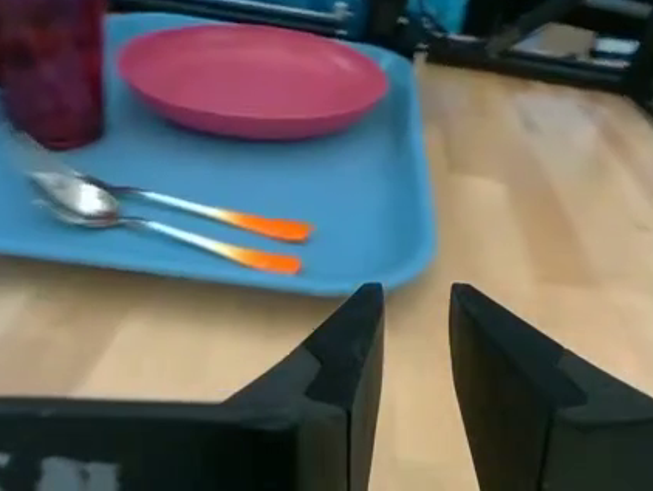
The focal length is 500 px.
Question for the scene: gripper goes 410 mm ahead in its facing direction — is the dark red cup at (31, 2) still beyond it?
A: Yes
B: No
B
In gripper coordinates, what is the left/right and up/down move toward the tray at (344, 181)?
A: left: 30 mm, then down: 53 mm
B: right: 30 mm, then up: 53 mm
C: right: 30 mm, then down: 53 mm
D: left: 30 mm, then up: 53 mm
A
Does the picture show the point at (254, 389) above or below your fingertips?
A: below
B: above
A
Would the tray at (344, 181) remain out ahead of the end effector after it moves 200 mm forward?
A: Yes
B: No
A
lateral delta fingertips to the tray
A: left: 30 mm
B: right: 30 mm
A
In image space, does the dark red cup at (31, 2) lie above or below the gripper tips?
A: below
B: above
B
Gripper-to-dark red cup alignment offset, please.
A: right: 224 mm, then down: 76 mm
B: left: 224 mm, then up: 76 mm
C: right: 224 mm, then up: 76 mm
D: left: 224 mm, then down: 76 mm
B
